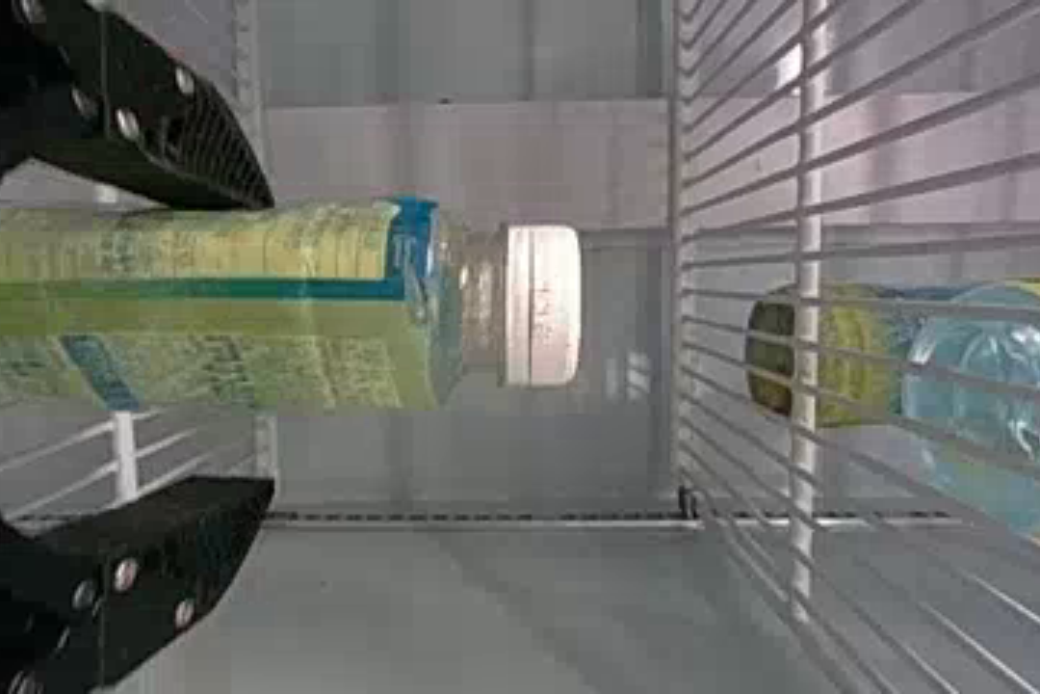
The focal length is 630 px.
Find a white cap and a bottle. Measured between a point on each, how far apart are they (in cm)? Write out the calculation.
White cap: pixel (544, 247), depth ≈ 15.0 cm
Bottle: pixel (319, 307), depth ≈ 13.6 cm
Difference across the image ≈ 5.2 cm
Depth difference = 15.0 − 13.6 = 1.4 cm
Total distance = √(difference across the image² + depth difference²) = √(5.2² + 1.4²) = 5.4 cm
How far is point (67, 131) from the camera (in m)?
0.115
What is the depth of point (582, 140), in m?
0.407
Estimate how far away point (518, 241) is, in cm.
15.1
